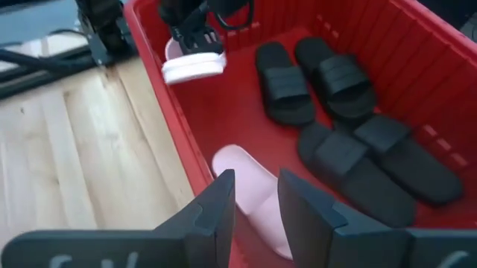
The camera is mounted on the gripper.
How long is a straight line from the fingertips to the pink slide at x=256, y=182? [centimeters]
approx 33.0 centimeters
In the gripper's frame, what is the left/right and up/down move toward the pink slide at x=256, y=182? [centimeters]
Aligning the claw with the pink slide at x=256, y=182 in gripper coordinates takes 2.3 centimeters to the right and 17.4 centimeters down.
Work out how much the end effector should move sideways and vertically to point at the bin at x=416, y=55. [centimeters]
29.4 centimeters to the right and 4.1 centimeters up to line up with the bin at x=416, y=55.
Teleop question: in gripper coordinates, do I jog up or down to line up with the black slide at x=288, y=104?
To aim directly at the black slide at x=288, y=104, the end effector must shift, in its own frame, down.
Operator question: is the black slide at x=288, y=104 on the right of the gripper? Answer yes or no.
yes
